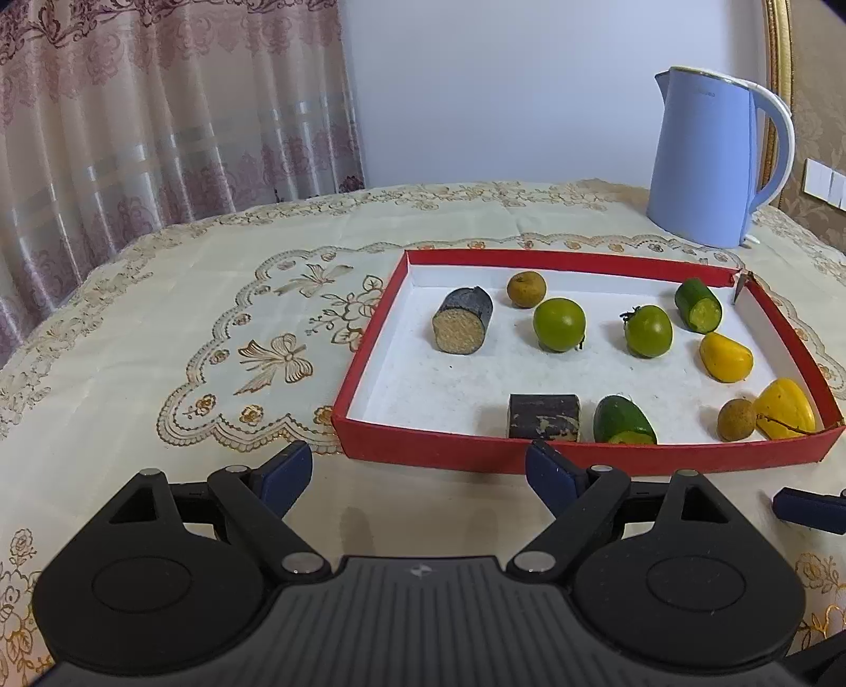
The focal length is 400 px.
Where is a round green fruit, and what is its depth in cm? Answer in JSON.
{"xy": [559, 323], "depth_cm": 23.8}
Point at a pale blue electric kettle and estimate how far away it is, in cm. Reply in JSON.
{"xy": [703, 192], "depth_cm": 36.5}
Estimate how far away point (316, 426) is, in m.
0.222
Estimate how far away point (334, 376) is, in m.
0.257
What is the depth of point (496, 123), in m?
0.995
